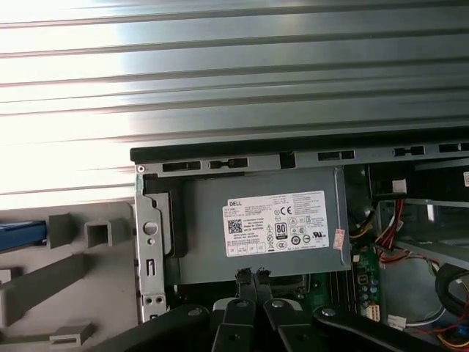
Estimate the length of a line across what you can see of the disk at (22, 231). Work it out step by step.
Physical size ~ 2.4 cm
Edge pixels: (22, 222), (24, 246)
Apparent size = sqrt((24 - 22)**2 + (246 - 222)**2) = 24 px
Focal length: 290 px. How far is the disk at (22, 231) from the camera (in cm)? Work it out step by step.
Distance = focal length * physical size / apparent size = 290 * 2.4 / 24 = 29.0 cm
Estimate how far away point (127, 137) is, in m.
0.370
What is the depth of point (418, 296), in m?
0.369
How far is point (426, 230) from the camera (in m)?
0.366
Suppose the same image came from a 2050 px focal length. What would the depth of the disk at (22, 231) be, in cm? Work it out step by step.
Distance = focal length * physical size / apparent size = 2050 * 2.4 / 24 = 205.0 cm
